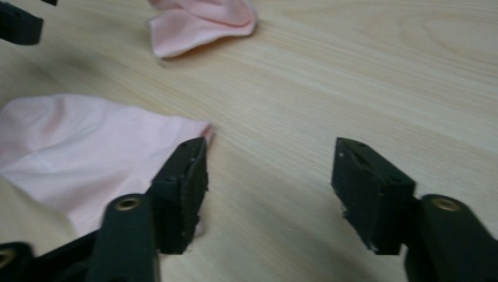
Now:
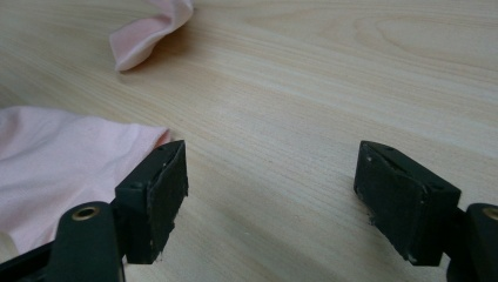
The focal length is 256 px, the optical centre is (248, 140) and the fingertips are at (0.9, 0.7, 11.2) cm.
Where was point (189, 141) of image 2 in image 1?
[230, 136]
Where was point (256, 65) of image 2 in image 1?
[296, 62]
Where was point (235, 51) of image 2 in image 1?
[274, 46]
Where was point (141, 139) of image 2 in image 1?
[184, 131]
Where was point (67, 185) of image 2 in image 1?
[116, 173]
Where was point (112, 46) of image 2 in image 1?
[151, 36]
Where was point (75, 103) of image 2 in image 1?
[114, 92]
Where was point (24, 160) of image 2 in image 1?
[74, 147]
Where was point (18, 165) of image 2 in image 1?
[69, 151]
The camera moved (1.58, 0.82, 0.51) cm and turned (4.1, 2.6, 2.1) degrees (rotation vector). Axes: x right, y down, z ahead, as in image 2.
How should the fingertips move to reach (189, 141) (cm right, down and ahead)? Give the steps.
Match in image 1: (230, 136)
Lens distortion: small
With the camera's turn undone = (230, 136) rotated by (-4.1, -2.6, -2.1) degrees = (218, 155)
Parallax in x = 218 - 189 = 29 px
Pixels from centre = 218 - 248 = -30 px
Depth = (focal length * move right - pixels from centre * move ahead) / parallax = (256 * 1.58 - (-30) * 0.51) / 29 = (404.48 - (-15.3)) / 29 = 419.78 / 29 = 14.5 cm
Right of the camera = (x - centre x) * depth / focal length = (189 - 248) * 14.5 / 256 = -3.3 cm
Down from the camera = (y - centre y) * depth / focal length = (141 - 140) * 14.5 / 256 = 0.1 cm
Offset = (right, down, depth) - fingertips = (-3.3, 0.1, 14.5) - (0.9, 0.7, 11.2) = (-4.2, -0.6, 3.3) cm
If I closed now, would that point be between the fingertips? no
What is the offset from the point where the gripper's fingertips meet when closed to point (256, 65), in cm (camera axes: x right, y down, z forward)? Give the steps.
Match in image 1: (296, 62)
Lens distortion: small
With the camera's turn undone = (296, 62) rotated by (-4.1, -2.6, -2.1) degrees = (281, 81)
Parallax in x = 281 - 256 = 25 px
Pixels from centre = 281 - 248 = 33 px
Depth = (focal length * move right - pixels from centre * move ahead) / parallax = (256 * 1.58 - 33 * 0.51) / 25 = (404.48 - 16.83) / 25 = 387.65 / 25 = 15.5 cm
Right of the camera = (x - centre x) * depth / focal length = (256 - 248) * 15.5 / 256 = 0.5 cm
Down from the camera = (y - centre y) * depth / focal length = (65 - 140) * 15.5 / 256 = -4.5 cm
Offset = (right, down, depth) - fingertips = (0.5, -4.5, 15.5) - (0.9, 0.7, 11.2) = (-0.4, -5.2, 4.3) cm
If I closed now, would that point be between the fingertips? no
